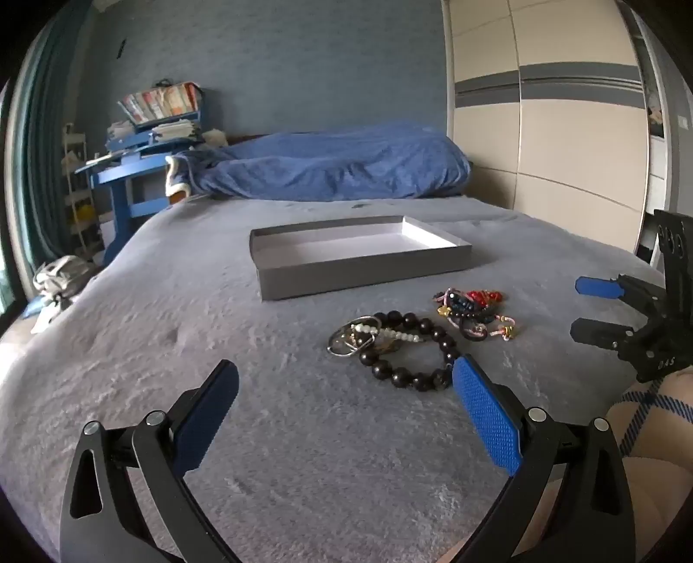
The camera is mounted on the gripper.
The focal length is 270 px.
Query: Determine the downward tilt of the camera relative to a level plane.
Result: 26 degrees
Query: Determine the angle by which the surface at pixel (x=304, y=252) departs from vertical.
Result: 88 degrees
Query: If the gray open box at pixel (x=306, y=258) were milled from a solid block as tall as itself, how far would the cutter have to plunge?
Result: 3 cm
